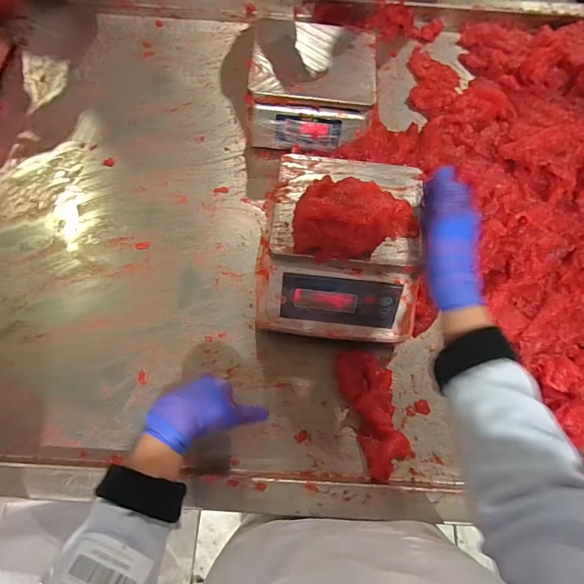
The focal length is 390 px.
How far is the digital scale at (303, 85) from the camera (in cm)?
72.8
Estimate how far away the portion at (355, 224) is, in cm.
49.1
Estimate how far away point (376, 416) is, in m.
0.542
